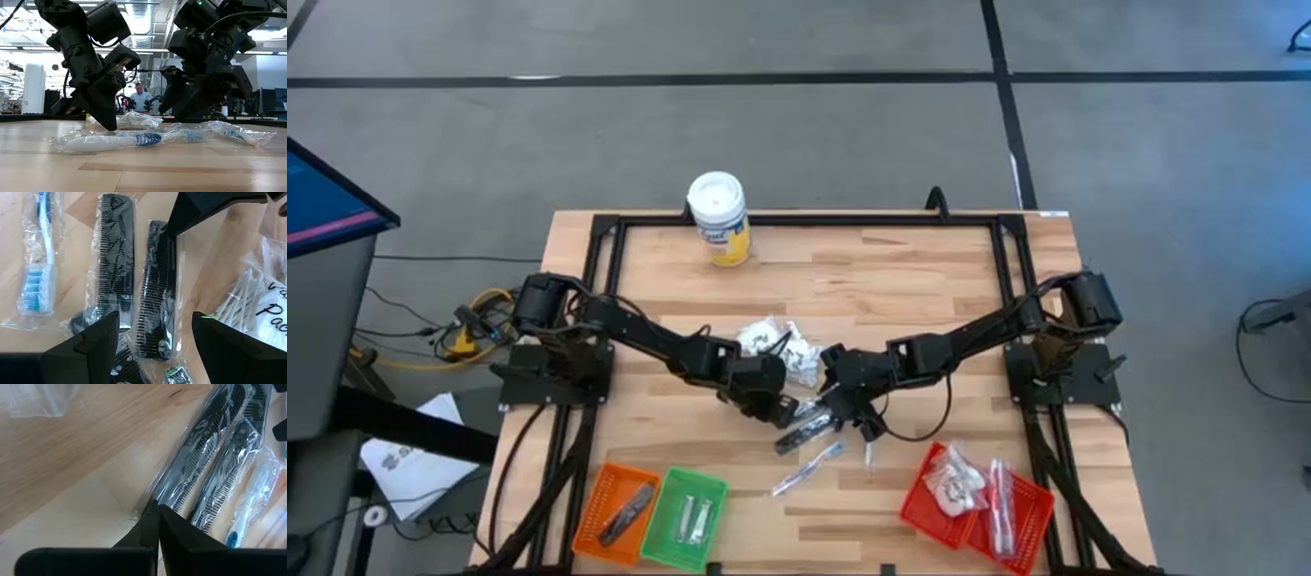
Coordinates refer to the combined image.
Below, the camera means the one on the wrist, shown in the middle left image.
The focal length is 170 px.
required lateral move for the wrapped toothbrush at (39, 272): left
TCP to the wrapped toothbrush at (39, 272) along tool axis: 3 cm
